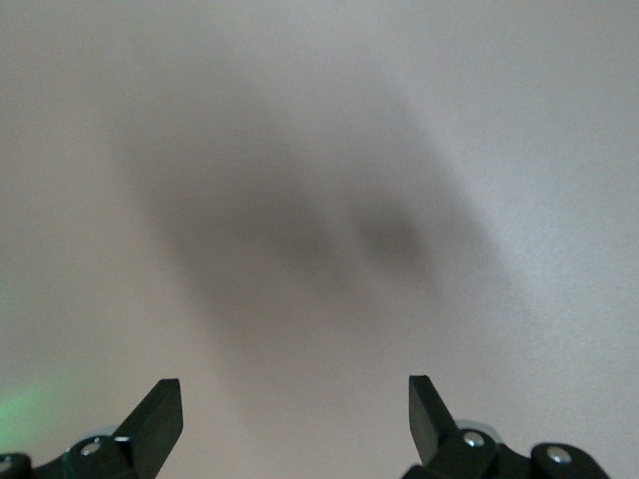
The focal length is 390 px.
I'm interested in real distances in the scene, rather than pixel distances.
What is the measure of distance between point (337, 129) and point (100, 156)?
235mm

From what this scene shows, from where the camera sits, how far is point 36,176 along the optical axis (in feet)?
1.289

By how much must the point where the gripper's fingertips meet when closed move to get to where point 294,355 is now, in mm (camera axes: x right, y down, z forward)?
(-12, 35, 155)

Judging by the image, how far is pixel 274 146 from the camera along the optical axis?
0.312 m

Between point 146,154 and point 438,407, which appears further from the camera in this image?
point 146,154

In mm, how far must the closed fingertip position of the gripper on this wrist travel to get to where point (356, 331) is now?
143

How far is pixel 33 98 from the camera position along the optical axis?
38.7 cm

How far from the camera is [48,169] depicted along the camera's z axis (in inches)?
15.27

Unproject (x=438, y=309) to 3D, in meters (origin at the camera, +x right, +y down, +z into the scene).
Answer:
(0.085, 0.050, 0.281)

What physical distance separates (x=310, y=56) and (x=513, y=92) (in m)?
0.150

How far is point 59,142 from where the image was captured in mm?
381

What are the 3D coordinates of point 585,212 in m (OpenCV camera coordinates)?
(0.171, -0.019, 0.249)

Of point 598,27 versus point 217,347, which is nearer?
point 598,27

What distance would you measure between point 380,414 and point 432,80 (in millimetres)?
253

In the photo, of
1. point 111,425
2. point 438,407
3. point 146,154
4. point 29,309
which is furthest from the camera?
point 29,309

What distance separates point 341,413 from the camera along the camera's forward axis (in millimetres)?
309

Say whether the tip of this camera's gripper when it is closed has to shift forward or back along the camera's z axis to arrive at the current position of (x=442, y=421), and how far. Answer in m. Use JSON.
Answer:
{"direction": "back", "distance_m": 0.048}

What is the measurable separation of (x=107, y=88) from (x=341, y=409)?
0.357 meters

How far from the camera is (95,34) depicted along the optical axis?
14.15 inches

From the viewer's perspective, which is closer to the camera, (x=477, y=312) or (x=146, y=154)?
(x=477, y=312)

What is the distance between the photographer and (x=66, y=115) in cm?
37.6

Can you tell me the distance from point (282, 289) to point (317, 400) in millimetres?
95

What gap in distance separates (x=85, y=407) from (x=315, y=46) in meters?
0.411

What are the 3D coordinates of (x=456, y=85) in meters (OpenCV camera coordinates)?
(0.094, -0.109, 0.268)

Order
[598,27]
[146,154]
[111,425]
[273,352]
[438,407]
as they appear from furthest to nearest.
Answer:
[111,425], [146,154], [273,352], [598,27], [438,407]

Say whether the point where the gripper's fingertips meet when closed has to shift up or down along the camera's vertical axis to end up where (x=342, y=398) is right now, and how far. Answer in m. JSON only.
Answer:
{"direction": "down", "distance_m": 0.066}

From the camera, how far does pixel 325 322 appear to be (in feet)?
1.012
